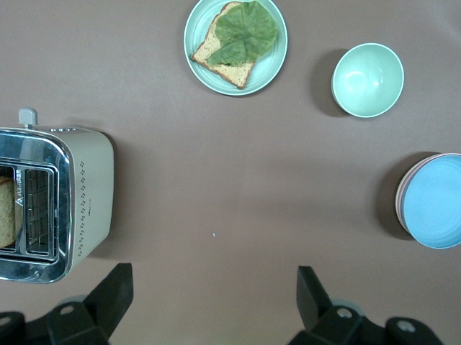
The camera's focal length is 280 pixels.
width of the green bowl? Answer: My estimate is 0.133 m.
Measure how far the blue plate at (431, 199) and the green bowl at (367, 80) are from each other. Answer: Roughly 0.288 m.
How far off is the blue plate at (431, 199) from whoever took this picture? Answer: 0.591 m.
